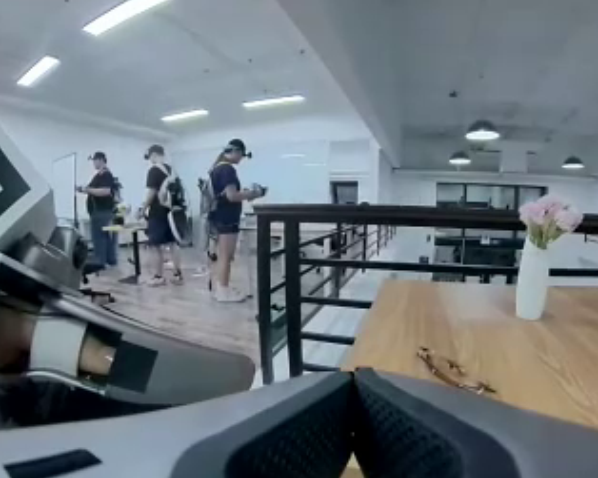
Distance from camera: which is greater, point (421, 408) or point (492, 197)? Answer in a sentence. It's point (492, 197).
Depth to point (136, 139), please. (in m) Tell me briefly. Looks like 5.65 m.
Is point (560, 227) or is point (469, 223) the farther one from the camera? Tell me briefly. Farther: point (469, 223)
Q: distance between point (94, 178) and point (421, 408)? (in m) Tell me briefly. Roughly 4.99 m.
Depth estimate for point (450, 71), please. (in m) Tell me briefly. About 3.44 m.
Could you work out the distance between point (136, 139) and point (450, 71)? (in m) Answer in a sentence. They're about 6.03 m apart.
